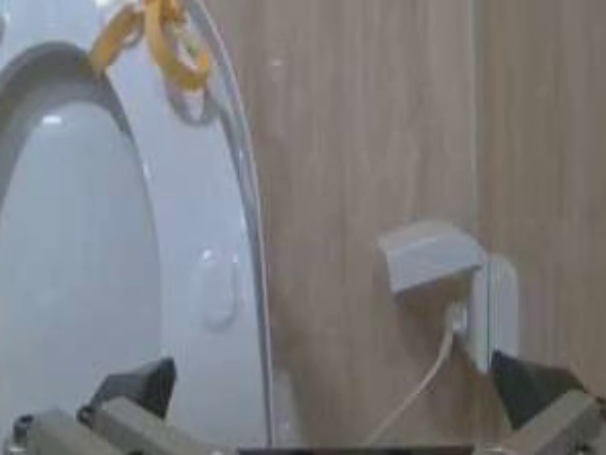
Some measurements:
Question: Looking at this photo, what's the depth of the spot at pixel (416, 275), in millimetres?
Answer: 785 millimetres

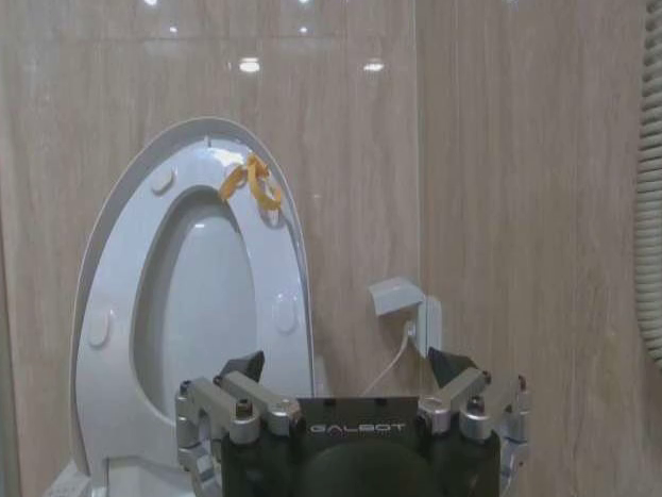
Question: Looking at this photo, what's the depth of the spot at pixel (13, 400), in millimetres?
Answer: 881 millimetres

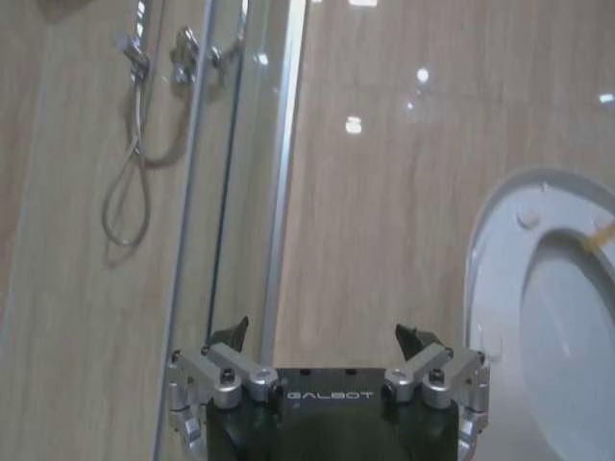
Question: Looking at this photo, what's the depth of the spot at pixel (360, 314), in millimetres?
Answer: 885 millimetres

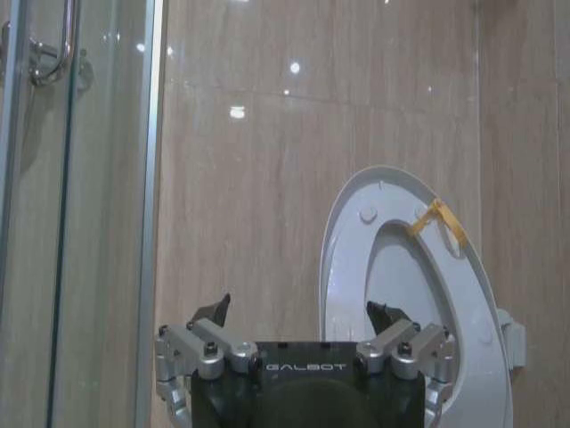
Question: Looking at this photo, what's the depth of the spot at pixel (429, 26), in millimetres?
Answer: 1008 millimetres

